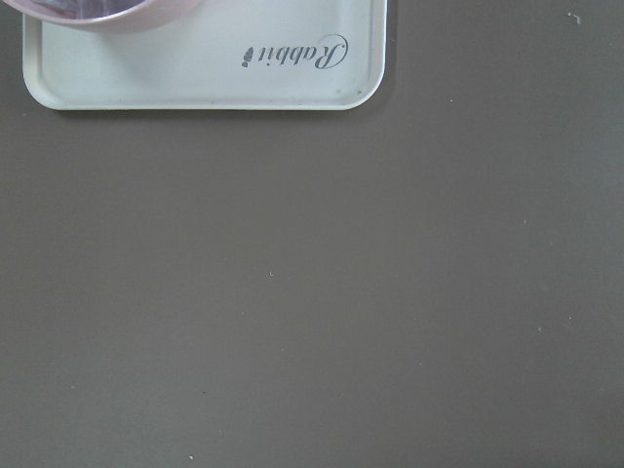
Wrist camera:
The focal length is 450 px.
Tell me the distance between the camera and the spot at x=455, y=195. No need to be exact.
roughly 365 millimetres

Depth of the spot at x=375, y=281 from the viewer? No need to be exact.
roughly 377 millimetres

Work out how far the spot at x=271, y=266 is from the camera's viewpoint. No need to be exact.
roughly 386 millimetres

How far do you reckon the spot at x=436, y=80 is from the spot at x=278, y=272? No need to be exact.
roughly 202 millimetres

